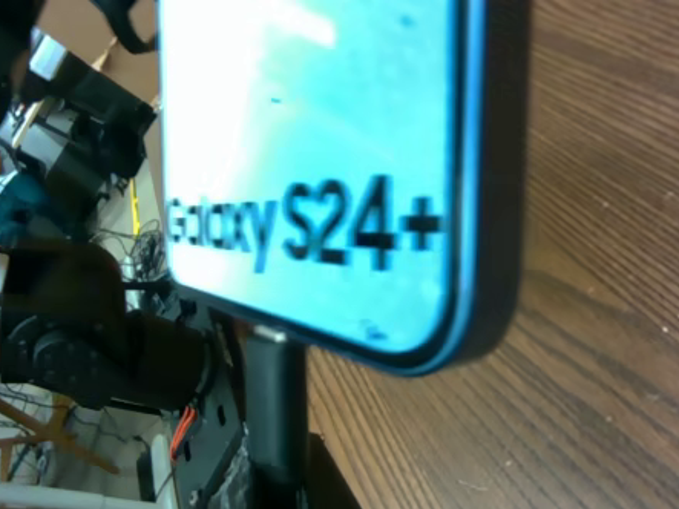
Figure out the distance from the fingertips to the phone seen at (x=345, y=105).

6.9 cm

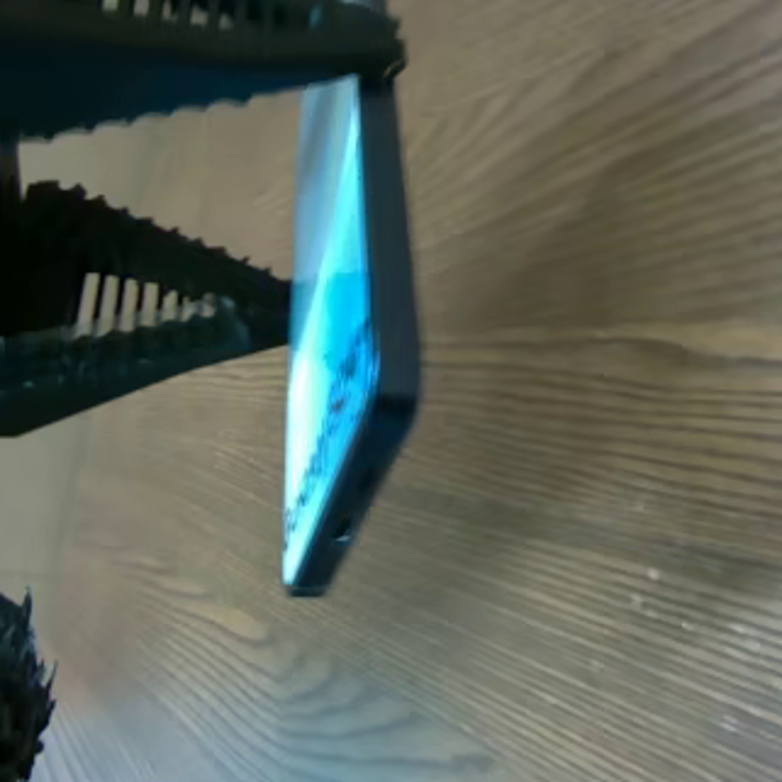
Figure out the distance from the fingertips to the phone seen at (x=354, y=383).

3.9 cm

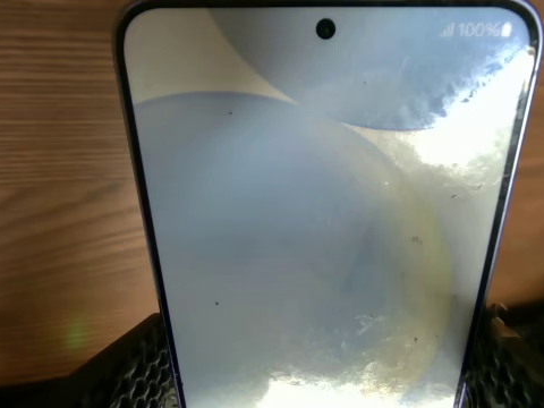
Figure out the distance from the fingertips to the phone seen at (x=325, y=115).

5.7 cm

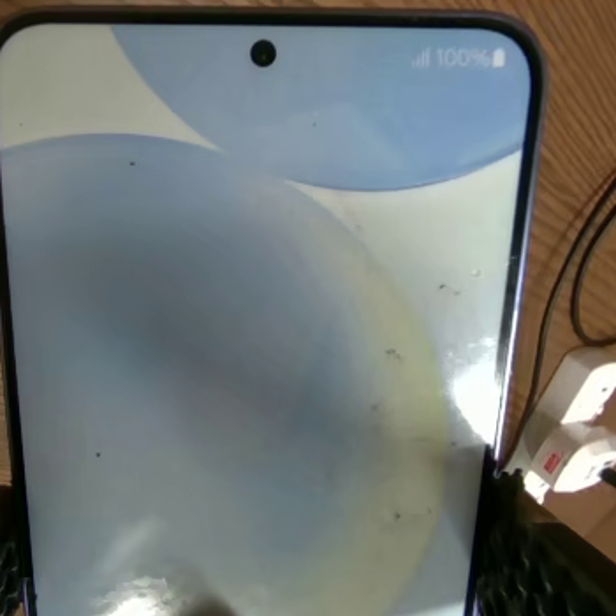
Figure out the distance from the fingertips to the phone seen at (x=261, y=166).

5.8 cm

